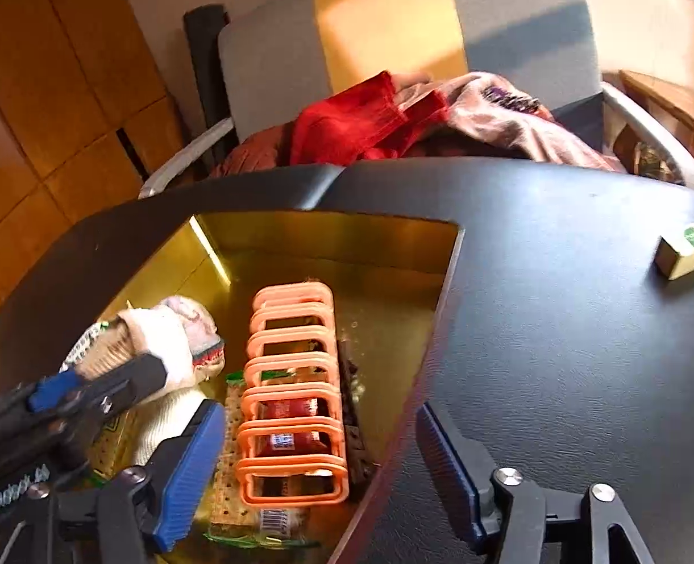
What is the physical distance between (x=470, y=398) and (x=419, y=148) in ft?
1.635

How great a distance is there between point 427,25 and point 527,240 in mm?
757

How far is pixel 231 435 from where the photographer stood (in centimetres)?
17.2

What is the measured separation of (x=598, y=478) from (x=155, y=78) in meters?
1.796

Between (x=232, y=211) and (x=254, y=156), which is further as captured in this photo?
(x=254, y=156)

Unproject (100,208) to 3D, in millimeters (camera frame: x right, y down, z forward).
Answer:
(-910, -299, 1052)

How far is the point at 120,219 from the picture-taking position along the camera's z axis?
24.75 inches

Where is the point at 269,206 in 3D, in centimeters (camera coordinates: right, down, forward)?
(-10.0, -10.0, 44.3)

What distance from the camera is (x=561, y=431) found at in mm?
163

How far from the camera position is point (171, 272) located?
0.327 meters

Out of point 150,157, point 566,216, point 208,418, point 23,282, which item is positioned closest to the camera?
point 208,418

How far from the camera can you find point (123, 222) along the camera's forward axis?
23.82 inches

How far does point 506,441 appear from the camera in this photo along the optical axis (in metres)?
0.170

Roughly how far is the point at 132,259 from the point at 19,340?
29.1 centimetres

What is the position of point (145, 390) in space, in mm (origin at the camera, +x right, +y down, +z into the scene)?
(-87, 46, 128)

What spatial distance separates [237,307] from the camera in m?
0.300

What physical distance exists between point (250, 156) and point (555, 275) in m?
0.719

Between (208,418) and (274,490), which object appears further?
(274,490)

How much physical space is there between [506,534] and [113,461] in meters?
0.218

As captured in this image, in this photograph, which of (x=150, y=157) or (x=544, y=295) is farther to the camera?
(x=150, y=157)

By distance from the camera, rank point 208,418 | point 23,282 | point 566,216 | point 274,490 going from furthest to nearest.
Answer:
1. point 23,282
2. point 566,216
3. point 274,490
4. point 208,418

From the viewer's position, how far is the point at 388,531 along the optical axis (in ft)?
0.486

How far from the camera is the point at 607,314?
0.692 feet
